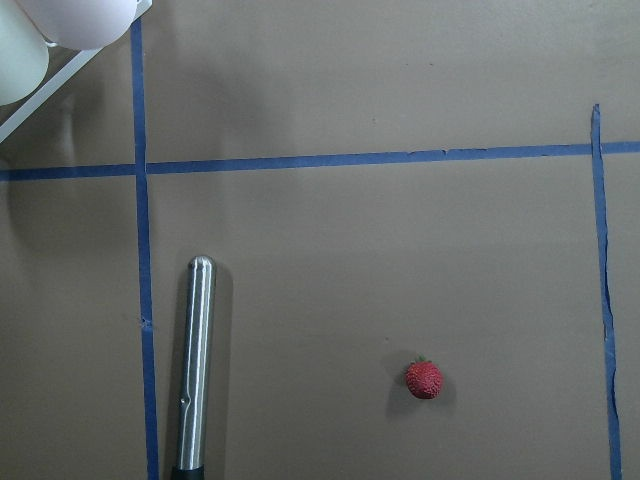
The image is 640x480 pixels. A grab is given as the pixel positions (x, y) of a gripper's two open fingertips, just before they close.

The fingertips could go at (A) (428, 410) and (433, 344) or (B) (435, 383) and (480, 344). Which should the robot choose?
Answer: A

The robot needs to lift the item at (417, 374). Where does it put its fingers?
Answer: [[398, 396], [443, 357]]

